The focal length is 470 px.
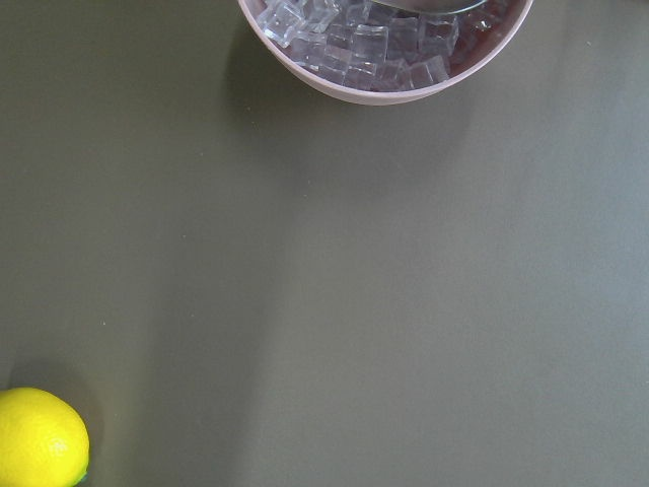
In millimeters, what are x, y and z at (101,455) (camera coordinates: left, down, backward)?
(178, 169, -371)

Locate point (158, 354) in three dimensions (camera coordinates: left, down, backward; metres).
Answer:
(0.133, 0.090, -0.375)

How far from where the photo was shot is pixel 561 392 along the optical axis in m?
0.373

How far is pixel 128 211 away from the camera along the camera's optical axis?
0.378 m

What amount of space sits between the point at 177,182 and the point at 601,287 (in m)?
0.352

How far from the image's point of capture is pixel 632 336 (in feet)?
1.231

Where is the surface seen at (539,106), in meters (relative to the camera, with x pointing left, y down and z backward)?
(-0.175, -0.111, -0.382)

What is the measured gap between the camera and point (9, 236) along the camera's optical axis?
1.238 ft

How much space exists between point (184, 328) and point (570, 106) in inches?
14.22

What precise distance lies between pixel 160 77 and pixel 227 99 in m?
0.058

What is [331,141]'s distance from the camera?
0.381 m

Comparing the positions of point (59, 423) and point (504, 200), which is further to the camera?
point (504, 200)

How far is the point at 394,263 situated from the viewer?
1.238 ft

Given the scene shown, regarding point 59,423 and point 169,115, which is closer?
point 59,423

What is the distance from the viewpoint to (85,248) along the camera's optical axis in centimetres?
37.7

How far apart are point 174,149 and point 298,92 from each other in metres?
0.111

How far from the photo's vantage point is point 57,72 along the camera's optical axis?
382 mm

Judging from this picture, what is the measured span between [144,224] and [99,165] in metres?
0.060

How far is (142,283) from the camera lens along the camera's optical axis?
0.377 metres

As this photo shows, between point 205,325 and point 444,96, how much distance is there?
0.879 ft
